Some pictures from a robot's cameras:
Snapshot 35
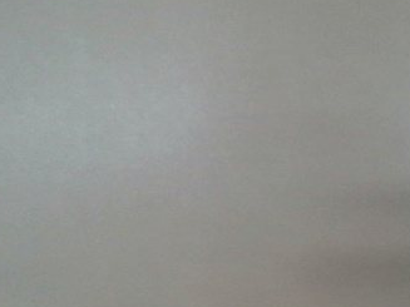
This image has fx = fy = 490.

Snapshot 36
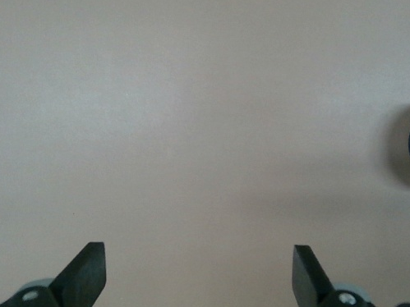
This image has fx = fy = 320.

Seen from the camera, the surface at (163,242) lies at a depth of 64.1 cm.
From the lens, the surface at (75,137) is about 63.2 cm away.
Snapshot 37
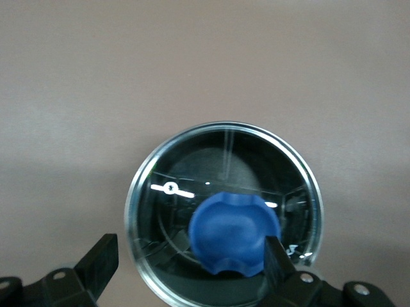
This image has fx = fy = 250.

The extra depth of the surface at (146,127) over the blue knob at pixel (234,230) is 13.4 cm.
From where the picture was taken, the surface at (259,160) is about 28.2 cm away.
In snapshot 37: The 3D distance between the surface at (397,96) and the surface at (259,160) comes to 20.1 cm.
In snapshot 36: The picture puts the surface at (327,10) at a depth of 60.0 cm.
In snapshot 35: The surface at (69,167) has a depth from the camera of 60.3 cm.
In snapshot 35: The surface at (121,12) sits 59.6 cm from the camera.
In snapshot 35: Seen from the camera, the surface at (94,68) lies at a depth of 59.9 cm.
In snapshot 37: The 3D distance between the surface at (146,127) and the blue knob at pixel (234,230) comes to 18.3 cm.
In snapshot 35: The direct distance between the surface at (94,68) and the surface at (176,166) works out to 14.6 cm.
